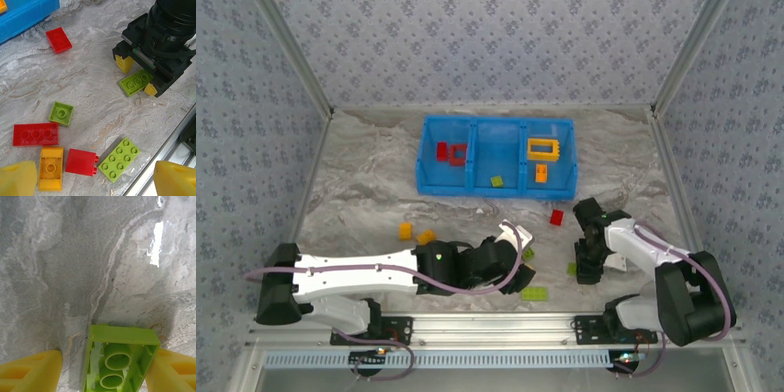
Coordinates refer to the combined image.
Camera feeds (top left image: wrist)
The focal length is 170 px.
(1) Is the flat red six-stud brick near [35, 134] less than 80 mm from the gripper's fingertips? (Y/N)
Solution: N
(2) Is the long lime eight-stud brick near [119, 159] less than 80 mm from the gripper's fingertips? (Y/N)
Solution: N
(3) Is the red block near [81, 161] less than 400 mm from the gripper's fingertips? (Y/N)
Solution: Y
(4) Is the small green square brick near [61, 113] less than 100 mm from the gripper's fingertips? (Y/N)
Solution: N
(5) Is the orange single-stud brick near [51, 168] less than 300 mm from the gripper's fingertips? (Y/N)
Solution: Y
